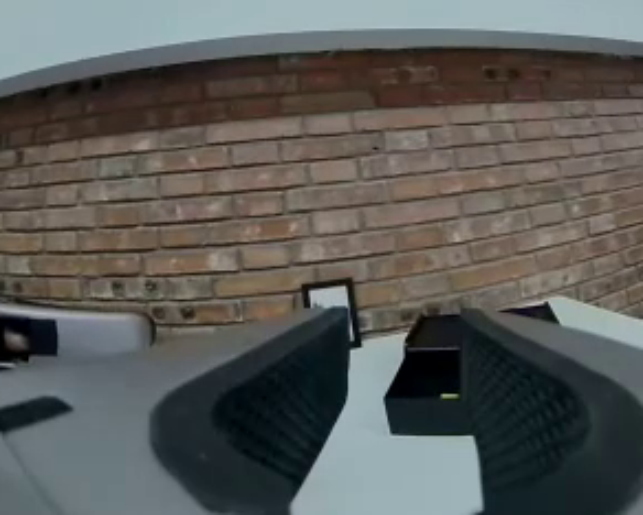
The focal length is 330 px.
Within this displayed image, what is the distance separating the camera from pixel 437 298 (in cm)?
76.8

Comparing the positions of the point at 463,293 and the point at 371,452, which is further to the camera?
the point at 463,293

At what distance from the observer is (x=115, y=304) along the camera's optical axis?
2.703 feet

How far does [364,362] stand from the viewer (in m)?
0.68

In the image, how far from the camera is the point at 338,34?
1.980 feet

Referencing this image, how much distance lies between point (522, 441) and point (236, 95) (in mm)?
847

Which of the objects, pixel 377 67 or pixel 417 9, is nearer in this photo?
pixel 417 9

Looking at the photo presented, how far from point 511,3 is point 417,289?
0.74 metres

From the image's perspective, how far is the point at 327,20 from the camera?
0.59 metres

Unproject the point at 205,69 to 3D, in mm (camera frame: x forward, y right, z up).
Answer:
(754, -314, 447)

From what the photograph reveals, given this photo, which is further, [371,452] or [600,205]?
[600,205]

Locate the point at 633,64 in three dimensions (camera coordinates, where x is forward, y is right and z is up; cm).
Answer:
(64.8, 101.0, 57.6)

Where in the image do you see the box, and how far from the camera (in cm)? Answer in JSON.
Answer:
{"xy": [430, 390], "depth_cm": 51.4}

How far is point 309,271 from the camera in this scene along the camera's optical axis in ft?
2.56

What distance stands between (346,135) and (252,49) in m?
0.30

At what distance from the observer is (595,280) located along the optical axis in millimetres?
734

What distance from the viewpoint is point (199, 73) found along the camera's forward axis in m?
0.76

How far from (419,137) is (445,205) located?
0.589 feet
